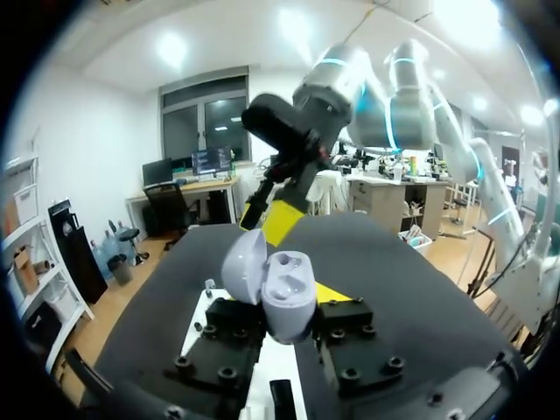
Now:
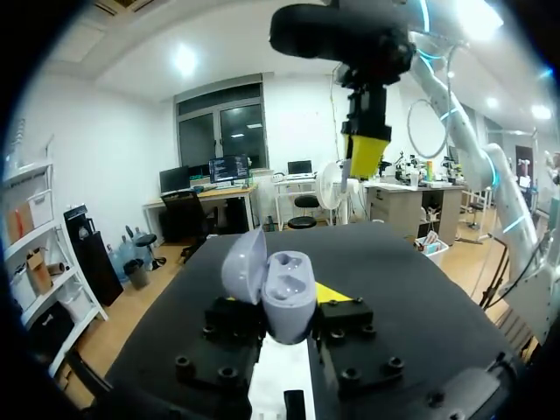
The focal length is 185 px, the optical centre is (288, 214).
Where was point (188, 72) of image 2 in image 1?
[176, 63]
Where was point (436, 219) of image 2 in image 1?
[419, 213]
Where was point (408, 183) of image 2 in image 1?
[391, 177]
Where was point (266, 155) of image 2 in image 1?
[249, 148]
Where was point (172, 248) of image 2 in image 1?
[155, 243]
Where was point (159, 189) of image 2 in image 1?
[142, 182]
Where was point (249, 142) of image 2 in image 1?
[233, 135]
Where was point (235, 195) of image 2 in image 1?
[218, 188]
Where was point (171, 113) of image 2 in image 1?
[155, 105]
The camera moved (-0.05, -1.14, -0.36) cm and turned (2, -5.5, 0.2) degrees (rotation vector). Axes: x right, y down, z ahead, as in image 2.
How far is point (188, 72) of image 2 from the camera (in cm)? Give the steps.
In image 1: (176, 63)
Lens distortion: too large to triangulate
Depth by eye ≈ 168.4 cm
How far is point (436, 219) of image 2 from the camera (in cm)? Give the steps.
In image 1: (419, 213)
Lens distortion: too large to triangulate
Depth by eye ≈ 139.2 cm
